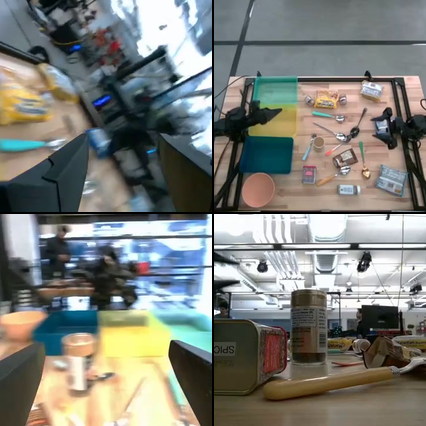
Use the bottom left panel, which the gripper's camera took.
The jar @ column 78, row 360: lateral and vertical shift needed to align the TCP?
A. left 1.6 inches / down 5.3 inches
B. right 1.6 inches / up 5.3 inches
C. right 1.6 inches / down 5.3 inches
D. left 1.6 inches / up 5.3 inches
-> A. left 1.6 inches / down 5.3 inches
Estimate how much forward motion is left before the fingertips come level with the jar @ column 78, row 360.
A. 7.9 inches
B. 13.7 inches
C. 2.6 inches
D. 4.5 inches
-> A. 7.9 inches
